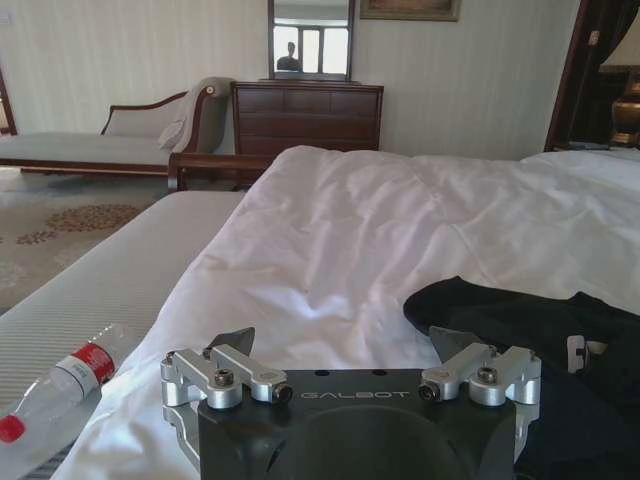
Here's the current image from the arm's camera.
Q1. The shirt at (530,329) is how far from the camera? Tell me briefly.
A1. Roughly 0.41 metres.

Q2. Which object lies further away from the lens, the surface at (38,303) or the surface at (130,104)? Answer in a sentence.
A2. I think the surface at (130,104).

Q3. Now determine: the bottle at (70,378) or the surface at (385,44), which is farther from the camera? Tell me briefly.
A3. Looks like the surface at (385,44).

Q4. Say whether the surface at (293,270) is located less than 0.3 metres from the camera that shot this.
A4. No

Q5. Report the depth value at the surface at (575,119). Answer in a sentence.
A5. The surface at (575,119) sits about 3.28 metres away.

